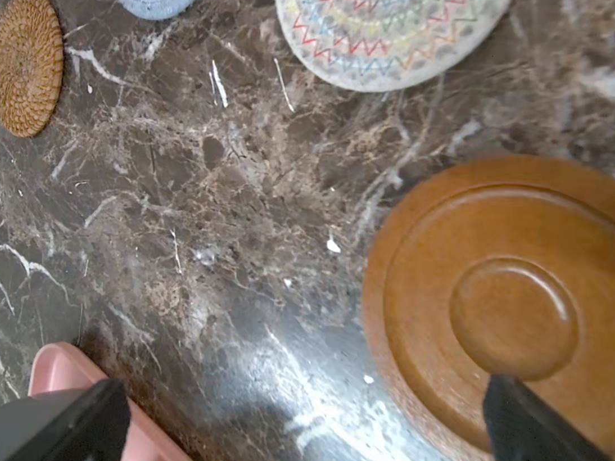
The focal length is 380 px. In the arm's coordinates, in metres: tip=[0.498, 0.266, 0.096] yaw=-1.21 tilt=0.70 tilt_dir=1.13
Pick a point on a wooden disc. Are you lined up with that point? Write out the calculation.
Wooden disc: pixel (533, 275)
Where the gripper would land if it went straight down: (386, 317)
Offset right in the image ≈ 0.051 m
Offset up in the image ≈ 0.020 m
Image right, in the arm's axes = (cos(yaw), sin(yaw)) = (cos(-1.21), sin(-1.21)) = (0.353, -0.936)
Image up, in the arm's axes = (-sin(yaw), cos(yaw)) = (0.936, 0.353)
Move = offset right × image right + offset up × image up = 0.051 × (0.353, -0.936) + 0.020 × (0.936, 0.353) = (0.037, -0.041) m
New position = tip + move = (0.498, 0.266) + (0.037, -0.041) = (0.535, 0.225) m
Distance to move = √(0.037² + (-0.041)²) = 0.055 m
Lined up (within 0.02 m)? 0.055 ≥ 0.02, so no
